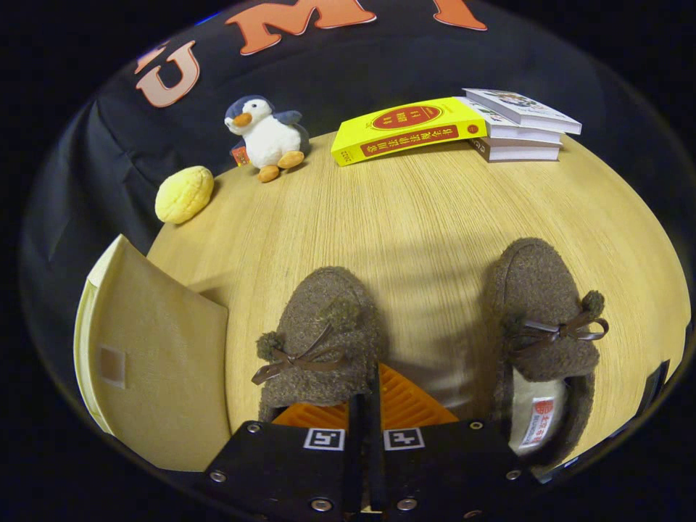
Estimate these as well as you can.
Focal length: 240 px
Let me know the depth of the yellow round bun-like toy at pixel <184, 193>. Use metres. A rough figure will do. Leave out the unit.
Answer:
0.43
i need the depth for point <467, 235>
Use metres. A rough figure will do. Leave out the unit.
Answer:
0.23
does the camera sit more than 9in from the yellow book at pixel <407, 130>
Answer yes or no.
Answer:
Yes
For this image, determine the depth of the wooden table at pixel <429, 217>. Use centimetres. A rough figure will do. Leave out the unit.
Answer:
27
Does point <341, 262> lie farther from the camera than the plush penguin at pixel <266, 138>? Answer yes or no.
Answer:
No
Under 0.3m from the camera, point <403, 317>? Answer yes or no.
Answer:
Yes
